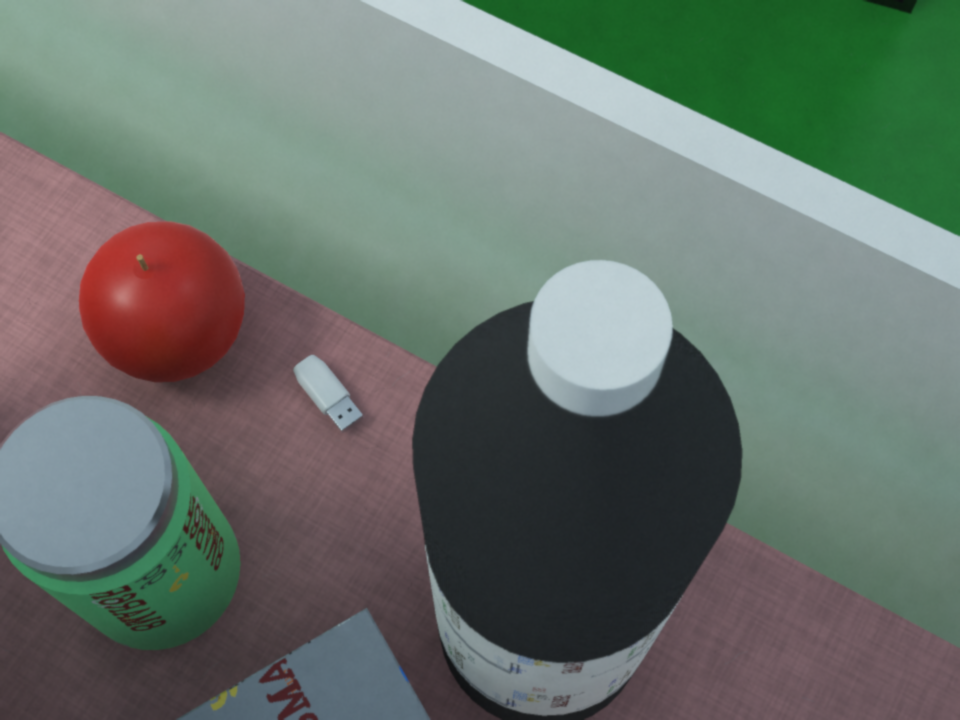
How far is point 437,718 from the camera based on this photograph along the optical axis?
550 millimetres

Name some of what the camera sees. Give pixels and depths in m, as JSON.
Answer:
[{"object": "jar", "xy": [115, 523], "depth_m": 0.448}]

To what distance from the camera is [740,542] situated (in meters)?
0.58

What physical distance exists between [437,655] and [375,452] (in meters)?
0.10

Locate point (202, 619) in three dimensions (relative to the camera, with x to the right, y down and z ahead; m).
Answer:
(-0.114, 0.107, 0.544)

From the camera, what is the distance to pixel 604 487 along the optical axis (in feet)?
1.01

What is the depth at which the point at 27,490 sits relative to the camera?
0.45 metres

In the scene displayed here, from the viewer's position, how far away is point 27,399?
1.988 feet

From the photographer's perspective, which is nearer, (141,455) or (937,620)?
(141,455)

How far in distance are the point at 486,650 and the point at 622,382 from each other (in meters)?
0.18

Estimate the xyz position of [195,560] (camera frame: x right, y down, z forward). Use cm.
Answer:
(-10.7, 7.5, 49.6)

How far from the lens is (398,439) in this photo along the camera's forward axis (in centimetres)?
59.8

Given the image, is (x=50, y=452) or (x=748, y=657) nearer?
(x=50, y=452)

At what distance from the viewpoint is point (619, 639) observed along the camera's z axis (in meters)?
0.38

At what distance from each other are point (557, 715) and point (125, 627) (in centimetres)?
17.1

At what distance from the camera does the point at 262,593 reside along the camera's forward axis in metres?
0.57

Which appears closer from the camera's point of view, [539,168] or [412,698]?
[412,698]

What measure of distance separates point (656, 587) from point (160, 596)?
0.23 m
